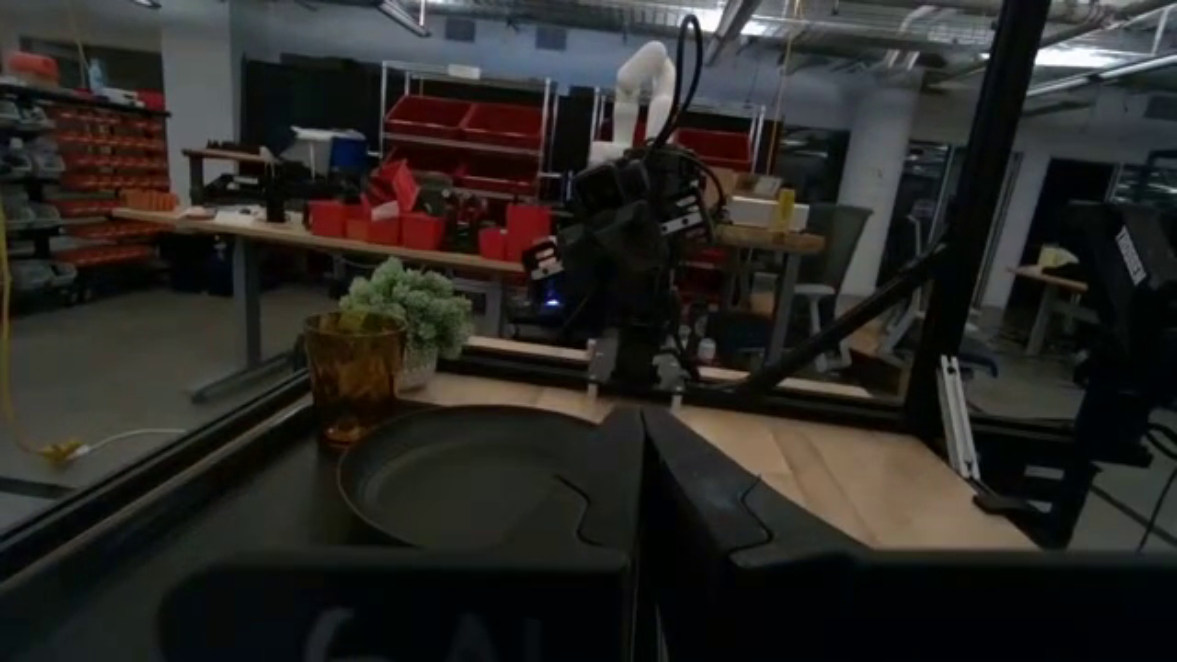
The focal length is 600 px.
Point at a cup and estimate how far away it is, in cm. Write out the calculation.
Location: (354, 342)
Opposite edges: (311, 381), (394, 381)
Size in the image = 394 − 311 = 83 px
Physical size ≈ 7.0 cm
Depth = focal length × physical size / size in the image = 600 × 7.0 / 83 = 50.6 cm
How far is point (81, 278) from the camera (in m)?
3.605
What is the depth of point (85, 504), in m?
0.381
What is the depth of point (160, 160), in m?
4.241
